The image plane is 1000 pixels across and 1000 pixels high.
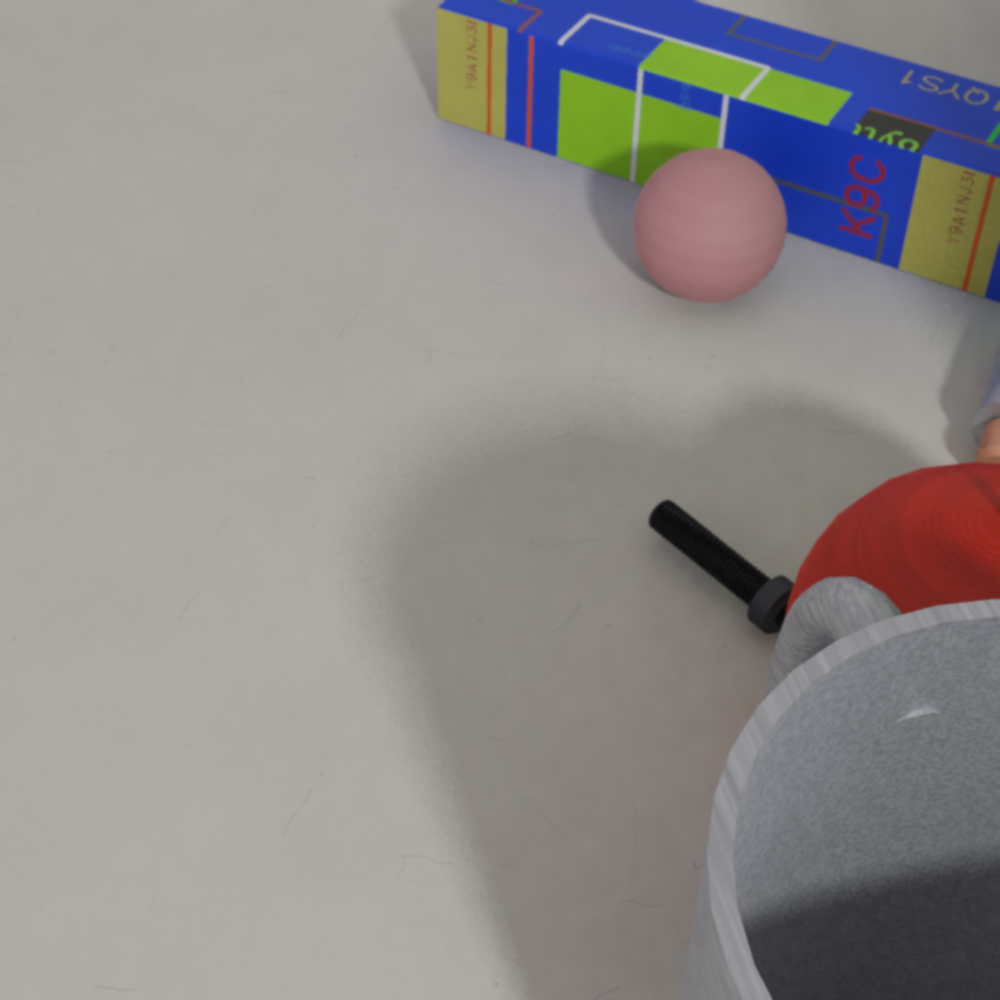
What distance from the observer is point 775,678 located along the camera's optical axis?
0.938ft

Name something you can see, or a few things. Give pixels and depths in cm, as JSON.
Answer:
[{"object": "mug", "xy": [860, 812], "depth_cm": 25.6}]

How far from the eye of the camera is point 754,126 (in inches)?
18.44

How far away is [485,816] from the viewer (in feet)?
1.128

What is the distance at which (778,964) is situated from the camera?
0.277m

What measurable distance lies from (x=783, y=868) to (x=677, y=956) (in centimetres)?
7.6

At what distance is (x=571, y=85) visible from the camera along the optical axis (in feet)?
1.611

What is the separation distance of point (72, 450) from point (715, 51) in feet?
0.679

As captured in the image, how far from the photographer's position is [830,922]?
276 millimetres

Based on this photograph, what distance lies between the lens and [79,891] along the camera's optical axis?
0.330 meters

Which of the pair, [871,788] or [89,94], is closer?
[871,788]

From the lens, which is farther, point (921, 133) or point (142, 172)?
point (142, 172)

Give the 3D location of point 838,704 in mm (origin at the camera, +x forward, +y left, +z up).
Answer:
(231, -45, -27)

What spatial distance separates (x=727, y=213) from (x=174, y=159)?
17.1 cm

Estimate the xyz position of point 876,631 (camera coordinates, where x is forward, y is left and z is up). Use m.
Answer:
(0.228, -0.049, -0.017)

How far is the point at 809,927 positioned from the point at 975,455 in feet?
0.587

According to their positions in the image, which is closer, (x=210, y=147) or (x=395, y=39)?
(x=210, y=147)

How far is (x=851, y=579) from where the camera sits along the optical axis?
261 millimetres
